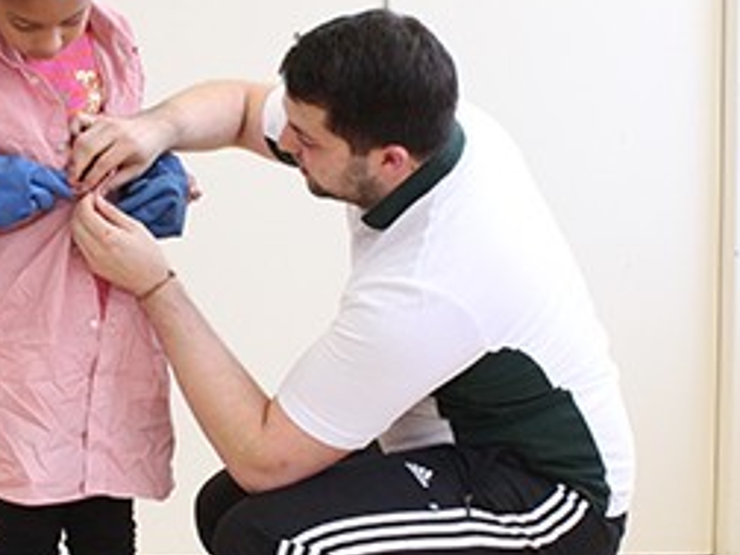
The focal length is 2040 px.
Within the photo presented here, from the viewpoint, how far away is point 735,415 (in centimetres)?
397

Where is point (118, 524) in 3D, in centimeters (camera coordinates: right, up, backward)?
(-29, -29, -234)

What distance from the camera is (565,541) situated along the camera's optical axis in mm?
2297

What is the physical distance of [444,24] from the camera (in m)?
3.95

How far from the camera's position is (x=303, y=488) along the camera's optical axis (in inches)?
89.2

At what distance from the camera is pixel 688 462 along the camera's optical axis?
402 centimetres

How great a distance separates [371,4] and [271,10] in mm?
192

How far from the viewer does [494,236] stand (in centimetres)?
222

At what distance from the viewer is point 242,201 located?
3.96 meters

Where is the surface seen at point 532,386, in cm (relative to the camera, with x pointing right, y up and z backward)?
(18, -12, -227)

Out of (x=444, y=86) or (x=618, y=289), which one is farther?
(x=618, y=289)

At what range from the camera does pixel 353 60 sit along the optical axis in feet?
7.06

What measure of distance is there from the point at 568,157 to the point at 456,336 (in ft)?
6.07

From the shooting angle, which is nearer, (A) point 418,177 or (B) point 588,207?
(A) point 418,177

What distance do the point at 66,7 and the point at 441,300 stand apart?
511mm

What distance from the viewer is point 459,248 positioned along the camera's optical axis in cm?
220

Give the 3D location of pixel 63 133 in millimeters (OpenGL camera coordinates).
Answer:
(-346, 163, -2284)

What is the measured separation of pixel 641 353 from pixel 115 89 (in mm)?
1870

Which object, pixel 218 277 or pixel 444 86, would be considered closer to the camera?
pixel 444 86

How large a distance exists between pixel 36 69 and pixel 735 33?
2003 millimetres

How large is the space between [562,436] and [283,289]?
68.5 inches
